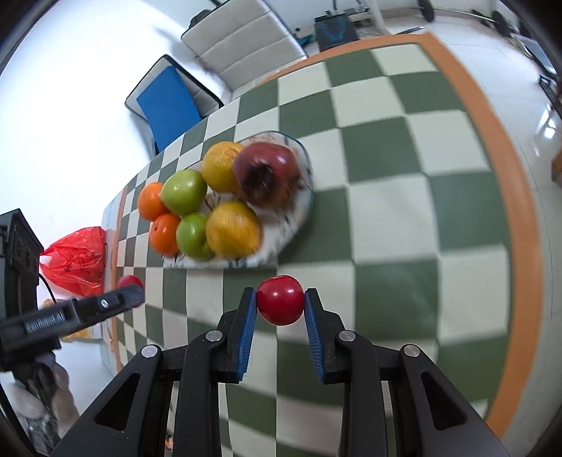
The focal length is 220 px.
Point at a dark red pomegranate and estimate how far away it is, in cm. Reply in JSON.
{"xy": [266, 168], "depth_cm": 17.4}
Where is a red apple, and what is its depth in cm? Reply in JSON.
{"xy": [280, 297], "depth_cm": 11.2}
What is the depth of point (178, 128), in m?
0.844
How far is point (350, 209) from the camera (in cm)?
19.9
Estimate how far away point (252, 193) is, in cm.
19.0
